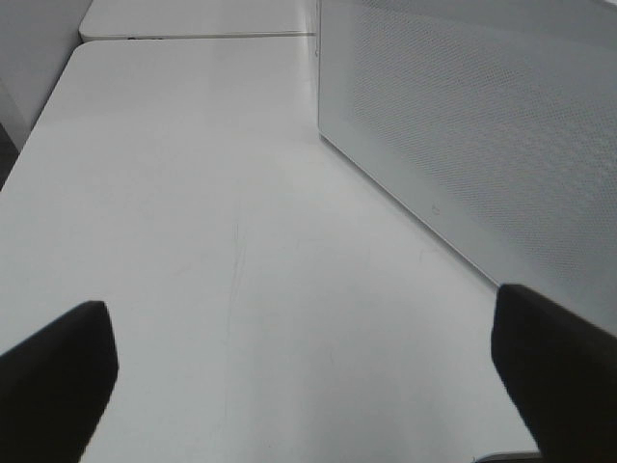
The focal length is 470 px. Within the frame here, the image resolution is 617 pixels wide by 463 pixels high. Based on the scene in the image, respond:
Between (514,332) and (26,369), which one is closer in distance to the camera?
(26,369)

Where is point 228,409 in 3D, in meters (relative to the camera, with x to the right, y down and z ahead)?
(-0.056, 0.144, 0.347)

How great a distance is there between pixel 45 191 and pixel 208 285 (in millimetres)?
218

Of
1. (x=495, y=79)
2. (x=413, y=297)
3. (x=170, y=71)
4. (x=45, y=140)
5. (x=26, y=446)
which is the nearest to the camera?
(x=26, y=446)

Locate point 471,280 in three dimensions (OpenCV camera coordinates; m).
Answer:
(0.142, 0.060, 0.411)

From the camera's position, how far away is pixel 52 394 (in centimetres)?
9.4

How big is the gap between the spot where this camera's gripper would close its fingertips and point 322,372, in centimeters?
25.9

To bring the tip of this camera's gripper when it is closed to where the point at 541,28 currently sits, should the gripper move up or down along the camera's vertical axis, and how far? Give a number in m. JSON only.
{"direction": "up", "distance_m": 0.133}

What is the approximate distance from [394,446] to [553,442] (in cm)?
25.6

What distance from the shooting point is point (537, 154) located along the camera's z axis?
1.006ft

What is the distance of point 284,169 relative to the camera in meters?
0.506

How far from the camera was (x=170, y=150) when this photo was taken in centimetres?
53.0

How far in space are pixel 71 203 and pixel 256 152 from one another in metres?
0.194

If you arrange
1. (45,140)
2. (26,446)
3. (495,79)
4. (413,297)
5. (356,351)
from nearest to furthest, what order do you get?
(26,446) < (495,79) < (356,351) < (413,297) < (45,140)

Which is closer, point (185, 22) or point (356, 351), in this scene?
point (356, 351)

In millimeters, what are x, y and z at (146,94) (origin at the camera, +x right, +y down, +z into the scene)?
(-201, -146, 599)

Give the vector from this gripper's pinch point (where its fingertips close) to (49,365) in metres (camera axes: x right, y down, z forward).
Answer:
(-0.049, -0.002, -0.028)

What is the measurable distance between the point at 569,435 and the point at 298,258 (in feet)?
1.127

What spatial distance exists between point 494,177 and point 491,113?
1.94 inches

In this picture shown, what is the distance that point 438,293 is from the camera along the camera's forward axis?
1.326 ft

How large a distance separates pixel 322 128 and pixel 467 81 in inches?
8.52

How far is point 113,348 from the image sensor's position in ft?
0.397

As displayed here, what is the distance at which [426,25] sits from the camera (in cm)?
33.4

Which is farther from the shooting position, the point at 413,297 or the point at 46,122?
the point at 46,122

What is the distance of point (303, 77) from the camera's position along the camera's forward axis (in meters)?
0.613

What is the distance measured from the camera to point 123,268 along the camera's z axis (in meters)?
0.430

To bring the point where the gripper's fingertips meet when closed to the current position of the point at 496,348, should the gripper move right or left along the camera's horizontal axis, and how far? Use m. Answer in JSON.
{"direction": "right", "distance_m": 0.048}
